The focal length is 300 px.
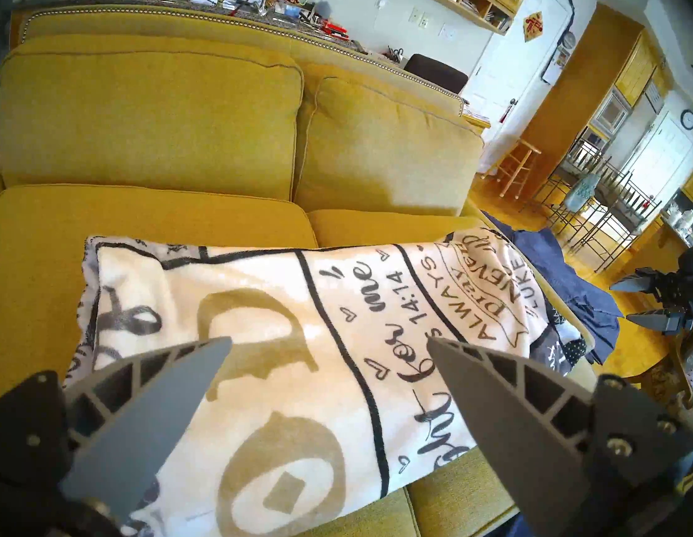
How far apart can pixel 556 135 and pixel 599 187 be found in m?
0.719

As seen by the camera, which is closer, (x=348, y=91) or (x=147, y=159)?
(x=147, y=159)

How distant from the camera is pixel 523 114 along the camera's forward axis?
3.140 meters

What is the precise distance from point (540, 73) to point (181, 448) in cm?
400.3

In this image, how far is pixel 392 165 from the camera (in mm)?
793

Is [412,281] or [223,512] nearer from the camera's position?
[223,512]

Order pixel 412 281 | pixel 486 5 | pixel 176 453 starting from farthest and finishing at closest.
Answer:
pixel 486 5 > pixel 412 281 > pixel 176 453

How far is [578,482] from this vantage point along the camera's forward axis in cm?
4.9

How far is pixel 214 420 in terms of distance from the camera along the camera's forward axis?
0.240m

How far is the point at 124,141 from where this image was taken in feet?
1.591

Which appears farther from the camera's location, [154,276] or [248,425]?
[154,276]

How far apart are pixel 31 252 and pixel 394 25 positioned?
8.498 feet

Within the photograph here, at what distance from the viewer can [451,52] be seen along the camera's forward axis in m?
2.323

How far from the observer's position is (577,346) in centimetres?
55.9

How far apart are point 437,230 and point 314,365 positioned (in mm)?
575

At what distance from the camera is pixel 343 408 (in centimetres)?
29.8

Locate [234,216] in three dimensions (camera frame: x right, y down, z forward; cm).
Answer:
(-20.5, -9.6, 53.6)

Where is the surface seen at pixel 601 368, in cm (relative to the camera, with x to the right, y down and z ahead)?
(177.2, 69.5, 187.5)

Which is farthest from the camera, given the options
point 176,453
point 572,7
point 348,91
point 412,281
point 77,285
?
point 572,7

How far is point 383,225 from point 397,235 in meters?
0.044

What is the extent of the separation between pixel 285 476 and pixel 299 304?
7.49 inches

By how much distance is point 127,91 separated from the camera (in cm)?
45.9

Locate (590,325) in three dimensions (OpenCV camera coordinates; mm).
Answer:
(1880, 443, 2145)
